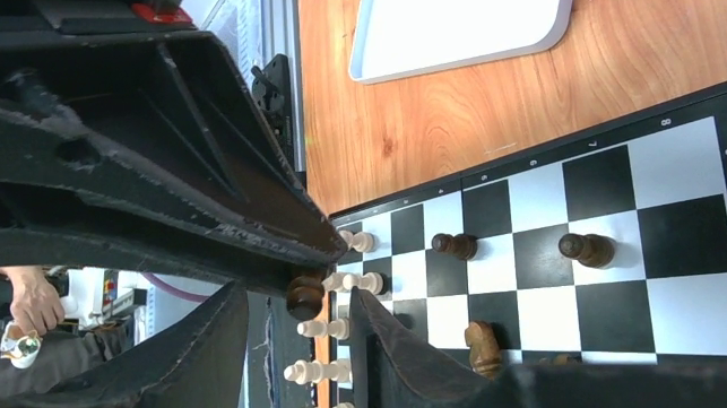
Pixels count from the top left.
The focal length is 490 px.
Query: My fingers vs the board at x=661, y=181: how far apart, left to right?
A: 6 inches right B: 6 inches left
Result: A: 6 inches right
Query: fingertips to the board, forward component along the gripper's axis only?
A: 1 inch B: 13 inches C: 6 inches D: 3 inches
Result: D: 3 inches
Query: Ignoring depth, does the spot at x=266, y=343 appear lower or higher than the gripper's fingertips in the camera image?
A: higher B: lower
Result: B: lower
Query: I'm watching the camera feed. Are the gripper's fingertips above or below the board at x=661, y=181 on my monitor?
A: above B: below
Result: B: below
